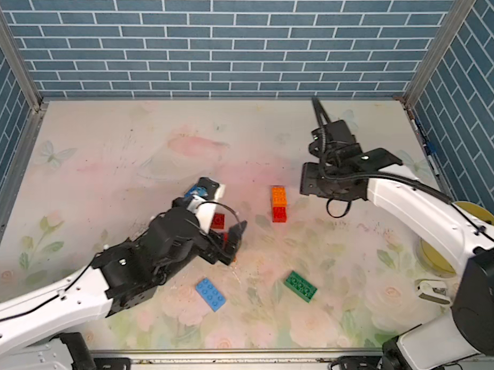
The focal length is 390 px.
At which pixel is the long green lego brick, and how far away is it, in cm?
(307, 291), 85.1 cm
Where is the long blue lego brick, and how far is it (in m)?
(205, 288), 0.853 m
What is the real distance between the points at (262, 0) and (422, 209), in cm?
66.5
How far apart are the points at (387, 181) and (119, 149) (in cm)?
74.3
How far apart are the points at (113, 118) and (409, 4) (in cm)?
88.2
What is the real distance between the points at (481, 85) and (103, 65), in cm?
100.4
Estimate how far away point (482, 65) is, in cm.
95.5
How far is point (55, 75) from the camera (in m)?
1.207
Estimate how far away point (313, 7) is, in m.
1.023
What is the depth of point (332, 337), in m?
0.804
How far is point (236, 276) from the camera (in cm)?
88.5
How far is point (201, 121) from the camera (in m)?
1.188
